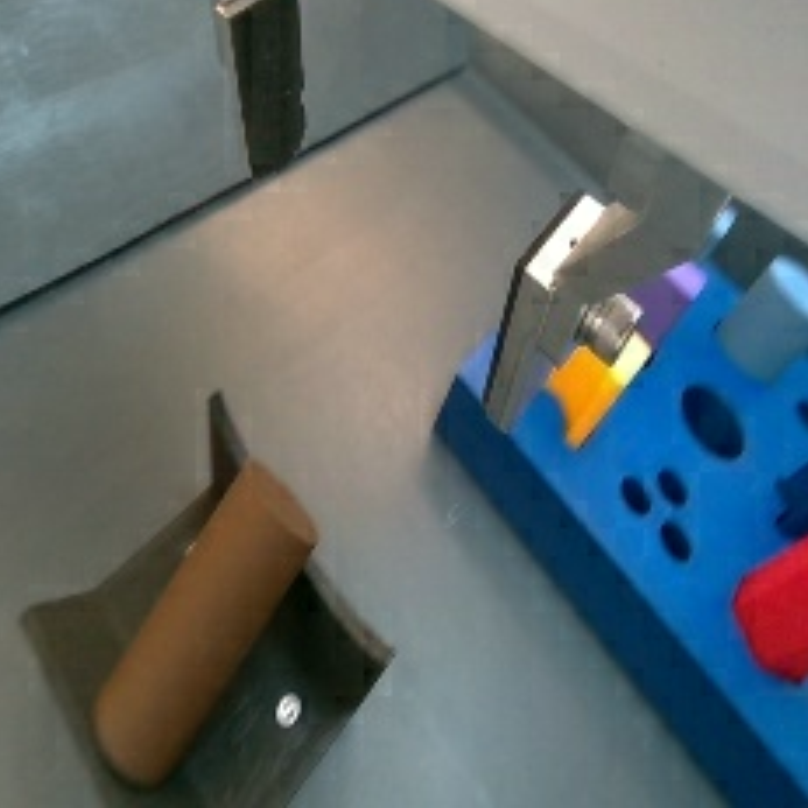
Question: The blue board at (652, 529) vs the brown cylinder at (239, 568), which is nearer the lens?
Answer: The brown cylinder.

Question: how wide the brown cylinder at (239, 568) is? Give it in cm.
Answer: Roughly 3.9 cm.

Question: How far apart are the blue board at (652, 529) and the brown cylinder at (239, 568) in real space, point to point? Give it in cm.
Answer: Roughly 22.7 cm.

